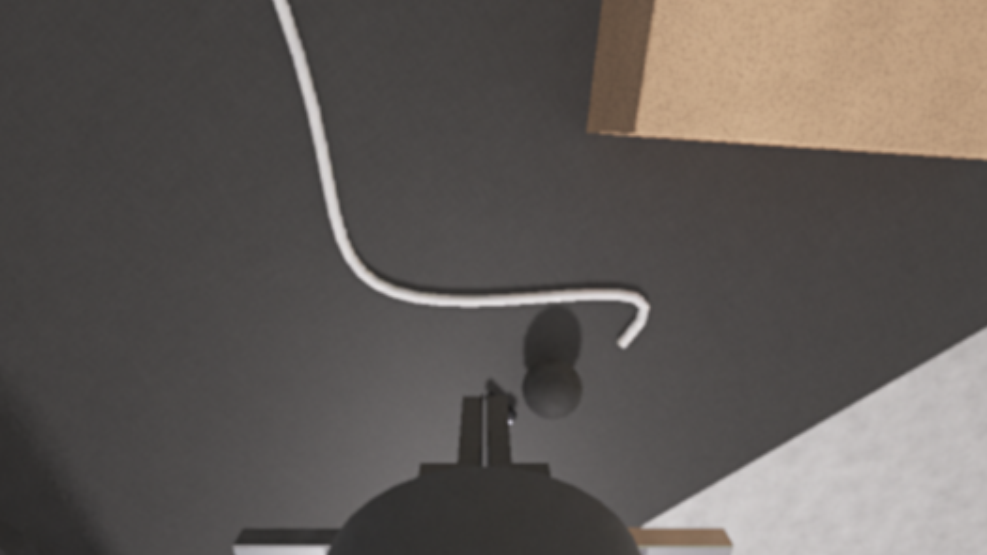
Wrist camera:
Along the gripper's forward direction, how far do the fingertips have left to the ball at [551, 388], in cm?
Approximately 11.8 cm.
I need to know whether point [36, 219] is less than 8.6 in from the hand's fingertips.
Nope.
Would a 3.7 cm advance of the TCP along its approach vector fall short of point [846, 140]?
Yep.
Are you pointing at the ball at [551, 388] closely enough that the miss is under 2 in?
Nope.
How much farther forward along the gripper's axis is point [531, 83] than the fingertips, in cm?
Approximately 16.5 cm.
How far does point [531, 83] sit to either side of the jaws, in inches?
Right 1.1 in.
